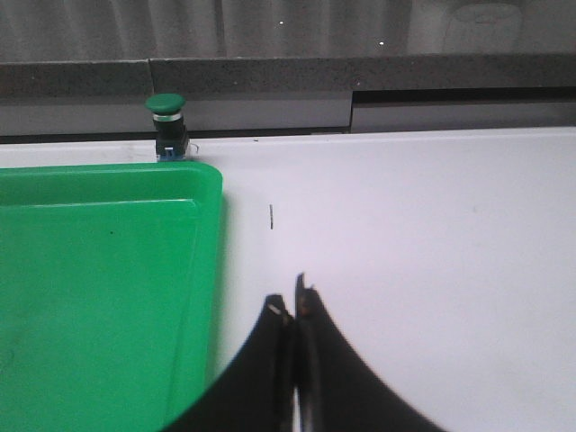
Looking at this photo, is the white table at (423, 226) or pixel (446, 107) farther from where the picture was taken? pixel (446, 107)
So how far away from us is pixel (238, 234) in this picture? 37.5 centimetres
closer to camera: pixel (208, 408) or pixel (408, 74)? pixel (208, 408)
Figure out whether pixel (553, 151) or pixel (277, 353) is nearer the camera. pixel (277, 353)
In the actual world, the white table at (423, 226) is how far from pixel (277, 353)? 32.5 centimetres
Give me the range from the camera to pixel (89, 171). 40.4 centimetres
